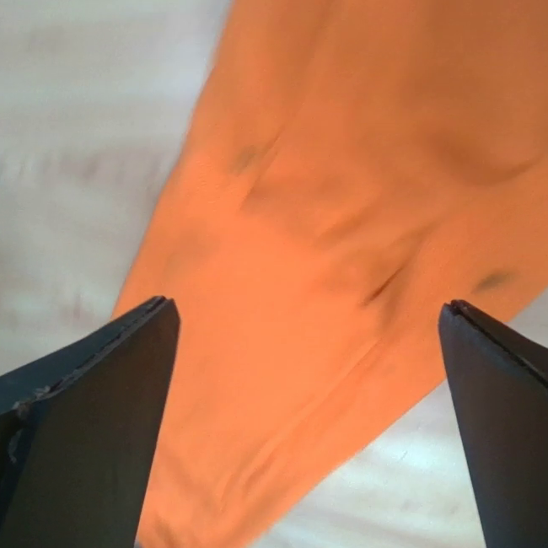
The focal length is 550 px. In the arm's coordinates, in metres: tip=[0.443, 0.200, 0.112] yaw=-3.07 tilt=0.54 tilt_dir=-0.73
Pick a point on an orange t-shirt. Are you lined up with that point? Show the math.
Orange t-shirt: pixel (408, 134)
Where the gripper would land: (394, 187)
Gap right in the picture ~ 0.005 m
Gap up in the picture ~ 0.023 m
Picture right, in the arm's axes = (cos(yaw), sin(yaw)) = (cos(-3.07), sin(-3.07)) = (-0.997, -0.072)
Picture up, in the arm's axes = (-sin(yaw), cos(yaw)) = (0.072, -0.997)
Move = gap right * picture right + gap up * picture up = 0.005 * (-0.997, -0.072) + 0.023 * (0.072, -0.997) = (-0.003, -0.023) m
New position = tip + move = (0.443, 0.200) + (-0.003, -0.023) = (0.440, 0.177) m
Length of the move = sqrt((-0.003)**2 + (-0.023)**2) = 0.023 m
Lined up (within 0.02 m)? 0.023 >= 0.02, so no
